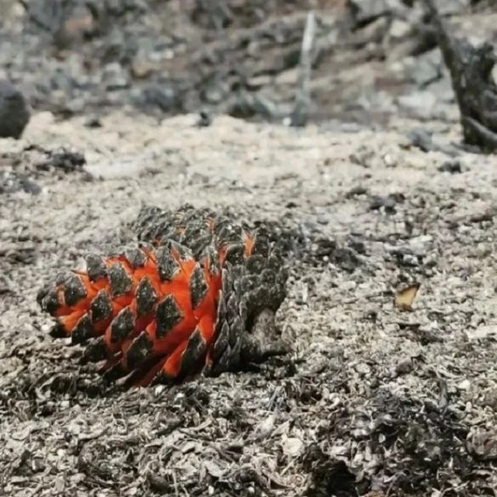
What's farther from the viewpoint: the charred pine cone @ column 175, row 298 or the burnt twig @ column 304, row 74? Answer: the burnt twig
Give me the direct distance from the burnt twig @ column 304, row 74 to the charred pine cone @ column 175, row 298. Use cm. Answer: 63 cm
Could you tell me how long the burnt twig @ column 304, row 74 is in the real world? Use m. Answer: 0.10 m
